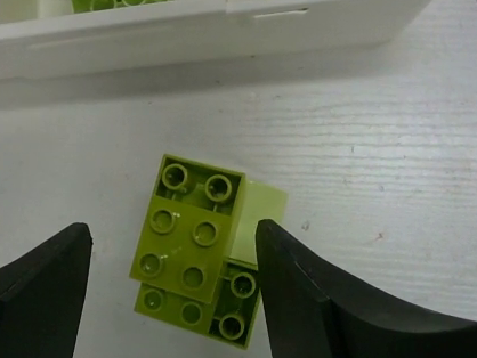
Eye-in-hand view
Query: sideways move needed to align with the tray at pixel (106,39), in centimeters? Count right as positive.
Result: -2.8
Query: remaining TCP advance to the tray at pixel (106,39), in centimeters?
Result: 8.2
